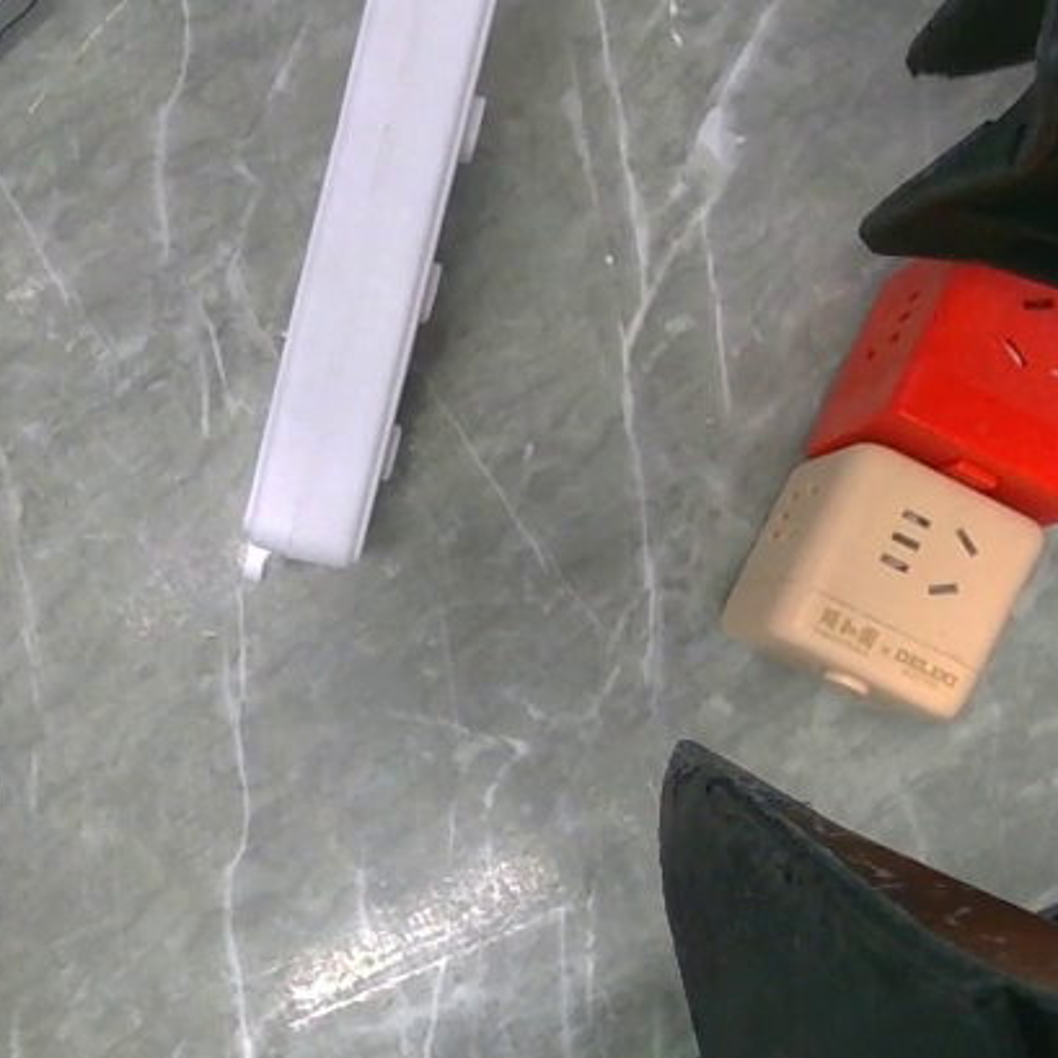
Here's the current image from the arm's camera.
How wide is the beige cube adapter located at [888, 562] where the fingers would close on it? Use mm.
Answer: Just about 66mm.
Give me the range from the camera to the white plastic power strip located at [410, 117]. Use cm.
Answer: 26.3cm or so.
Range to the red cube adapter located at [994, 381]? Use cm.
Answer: I'd say 27.6cm.
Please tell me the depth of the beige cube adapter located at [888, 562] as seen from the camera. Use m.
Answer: About 0.287m from the camera.
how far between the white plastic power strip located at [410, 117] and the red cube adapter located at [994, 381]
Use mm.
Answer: Just about 158mm.
